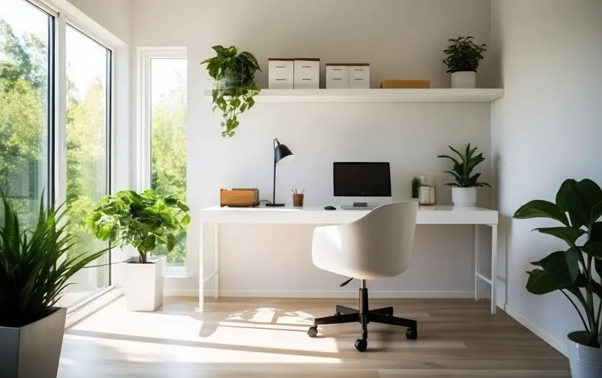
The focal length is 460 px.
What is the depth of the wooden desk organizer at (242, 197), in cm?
350.2
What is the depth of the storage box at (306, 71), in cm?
354.7
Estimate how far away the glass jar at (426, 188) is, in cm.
360.2
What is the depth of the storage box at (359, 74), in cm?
354.5
